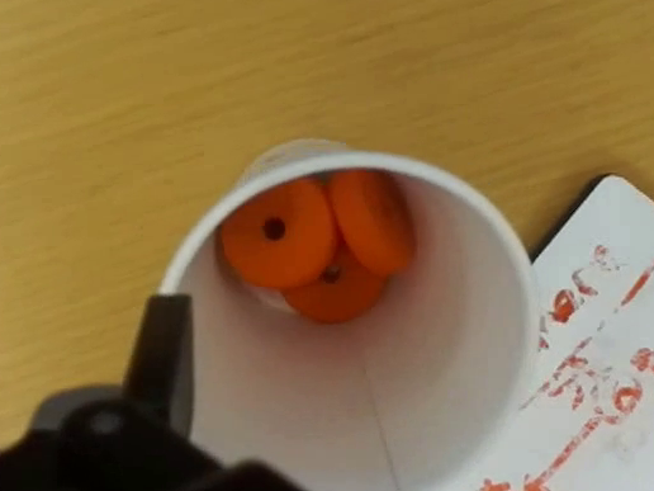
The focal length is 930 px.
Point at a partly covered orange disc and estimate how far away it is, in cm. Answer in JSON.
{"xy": [335, 296], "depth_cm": 31.2}
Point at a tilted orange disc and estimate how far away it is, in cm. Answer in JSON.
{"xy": [377, 222], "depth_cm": 29.9}
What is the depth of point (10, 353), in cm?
32.7
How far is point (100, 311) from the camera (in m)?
0.324
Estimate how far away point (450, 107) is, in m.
0.309
